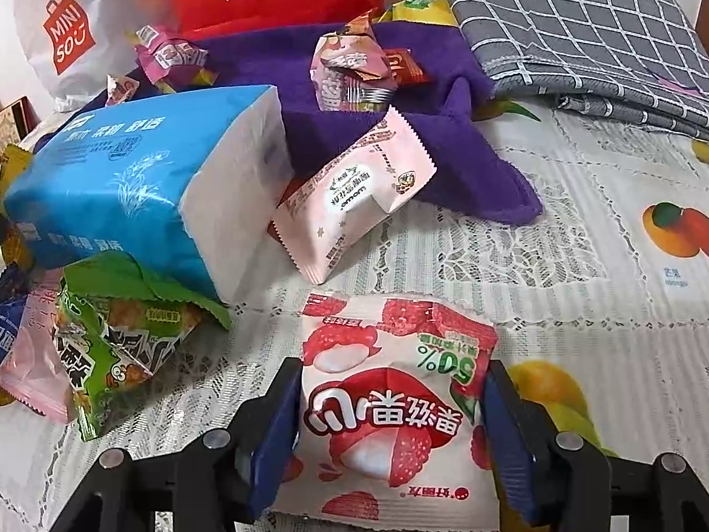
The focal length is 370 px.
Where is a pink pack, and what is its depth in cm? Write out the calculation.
Location: (385, 168)
Endpoints: (289, 254), (419, 139)
Size in the image = sqrt((419 - 289)^2 + (254 - 139)^2) = 174 px
Physical size: about 7.4 cm
Depth = focal length * physical size / size in the image = 370 * 7.4 / 174 = 15.7 cm
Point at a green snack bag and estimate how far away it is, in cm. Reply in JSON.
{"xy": [123, 319], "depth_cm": 8.9}
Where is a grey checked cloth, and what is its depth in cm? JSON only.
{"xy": [614, 48], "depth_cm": 28.1}
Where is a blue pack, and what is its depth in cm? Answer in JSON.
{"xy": [177, 182], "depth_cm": 10.7}
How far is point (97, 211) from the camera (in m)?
0.11
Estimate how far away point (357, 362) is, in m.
0.11
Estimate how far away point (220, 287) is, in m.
0.14
